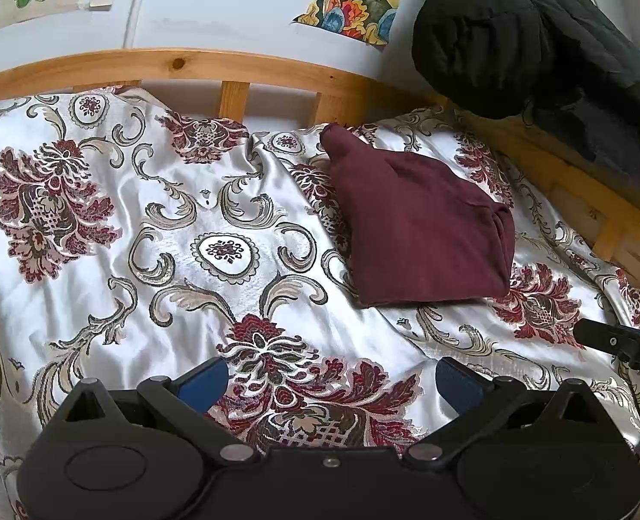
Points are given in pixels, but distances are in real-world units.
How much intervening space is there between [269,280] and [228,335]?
0.073 m

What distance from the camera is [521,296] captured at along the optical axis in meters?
0.372

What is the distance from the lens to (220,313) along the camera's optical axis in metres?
0.250

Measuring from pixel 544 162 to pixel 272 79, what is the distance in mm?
566

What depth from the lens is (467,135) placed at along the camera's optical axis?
562 mm

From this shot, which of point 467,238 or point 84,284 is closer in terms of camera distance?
point 84,284

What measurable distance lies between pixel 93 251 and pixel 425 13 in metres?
0.558

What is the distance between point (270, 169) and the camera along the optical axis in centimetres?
40.4

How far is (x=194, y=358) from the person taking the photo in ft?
0.700

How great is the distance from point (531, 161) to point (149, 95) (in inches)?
29.24

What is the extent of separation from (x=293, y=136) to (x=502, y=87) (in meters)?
0.369

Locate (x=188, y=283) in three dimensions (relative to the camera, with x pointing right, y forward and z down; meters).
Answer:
(-0.113, 0.260, 0.019)

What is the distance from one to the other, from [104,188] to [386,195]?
12.74 inches

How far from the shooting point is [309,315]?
279 millimetres

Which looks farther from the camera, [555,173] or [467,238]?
[555,173]

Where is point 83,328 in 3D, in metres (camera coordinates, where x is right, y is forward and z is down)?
(-0.178, 0.190, 0.047)

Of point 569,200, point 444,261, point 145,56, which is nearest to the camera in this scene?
point 444,261

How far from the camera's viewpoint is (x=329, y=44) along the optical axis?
571 mm

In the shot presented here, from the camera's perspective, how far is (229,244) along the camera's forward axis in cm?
31.2

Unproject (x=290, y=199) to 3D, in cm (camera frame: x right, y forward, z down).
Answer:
(-3.5, 37.9, -7.2)

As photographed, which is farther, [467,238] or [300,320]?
[467,238]

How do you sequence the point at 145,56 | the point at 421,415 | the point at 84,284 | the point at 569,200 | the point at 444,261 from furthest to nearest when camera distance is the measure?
the point at 569,200, the point at 145,56, the point at 444,261, the point at 84,284, the point at 421,415

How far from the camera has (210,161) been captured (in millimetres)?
435
